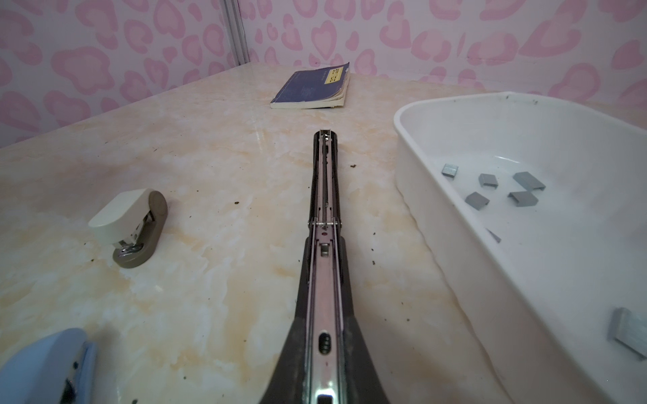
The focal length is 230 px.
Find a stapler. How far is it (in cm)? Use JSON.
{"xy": [126, 225], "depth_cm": 16.8}
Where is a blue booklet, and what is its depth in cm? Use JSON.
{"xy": [315, 89], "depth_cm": 42.5}
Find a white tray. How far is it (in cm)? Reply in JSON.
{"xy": [549, 348], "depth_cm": 7.8}
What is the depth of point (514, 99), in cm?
21.6
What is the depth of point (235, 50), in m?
0.690
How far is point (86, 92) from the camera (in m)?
0.463
